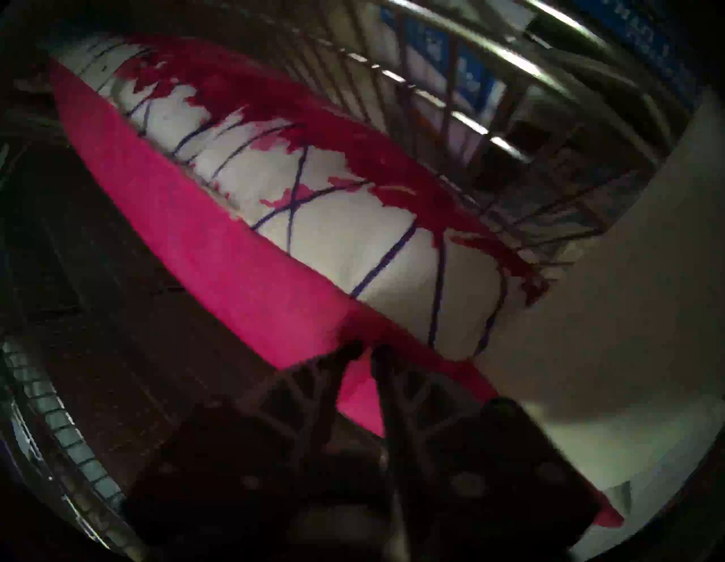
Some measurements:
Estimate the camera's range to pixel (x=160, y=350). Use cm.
About 34.8 centimetres.

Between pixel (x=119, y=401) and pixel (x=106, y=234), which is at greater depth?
Pixel (x=106, y=234).

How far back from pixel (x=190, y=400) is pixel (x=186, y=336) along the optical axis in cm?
About 8.8 centimetres.

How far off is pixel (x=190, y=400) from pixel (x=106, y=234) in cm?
About 38.3 centimetres.

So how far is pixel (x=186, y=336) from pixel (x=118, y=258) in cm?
About 20.1 centimetres.

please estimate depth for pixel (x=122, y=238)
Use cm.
About 47.8 centimetres.

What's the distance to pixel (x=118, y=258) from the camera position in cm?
About 42.6 centimetres.

